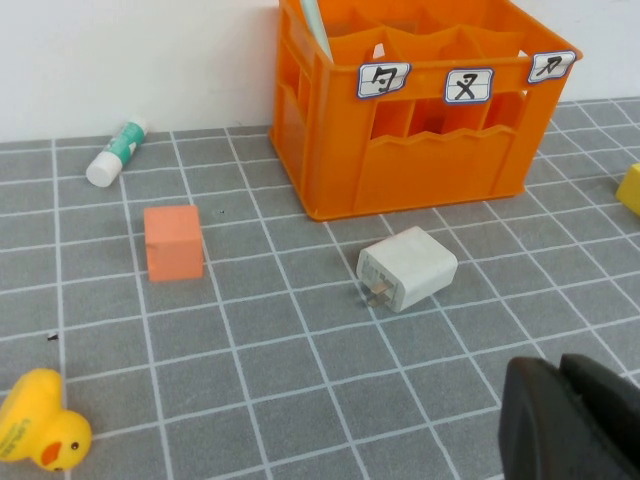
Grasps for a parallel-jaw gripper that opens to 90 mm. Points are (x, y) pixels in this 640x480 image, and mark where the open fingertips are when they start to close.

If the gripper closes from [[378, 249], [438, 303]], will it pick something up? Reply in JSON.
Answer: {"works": true}

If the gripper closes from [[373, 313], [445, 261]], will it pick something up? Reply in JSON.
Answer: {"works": true}

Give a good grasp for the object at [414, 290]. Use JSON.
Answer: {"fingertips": [[379, 316], [464, 273]]}

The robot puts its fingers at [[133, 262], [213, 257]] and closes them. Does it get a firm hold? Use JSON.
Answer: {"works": true}

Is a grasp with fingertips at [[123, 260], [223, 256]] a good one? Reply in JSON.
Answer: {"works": true}

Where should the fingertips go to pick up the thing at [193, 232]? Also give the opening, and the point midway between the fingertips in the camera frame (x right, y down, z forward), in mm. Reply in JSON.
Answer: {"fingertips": [[130, 256], [215, 251]], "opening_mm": 58, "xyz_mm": [-102, 4, 431]}

